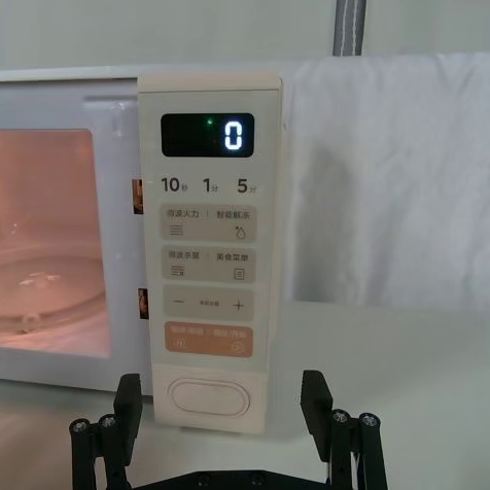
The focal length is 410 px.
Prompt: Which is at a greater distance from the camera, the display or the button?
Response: The button.

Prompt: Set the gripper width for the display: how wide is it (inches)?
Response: 1 inch.

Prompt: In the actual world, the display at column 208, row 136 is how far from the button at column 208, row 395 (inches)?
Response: 7 inches.

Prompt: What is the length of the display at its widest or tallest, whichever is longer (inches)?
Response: 2 inches.

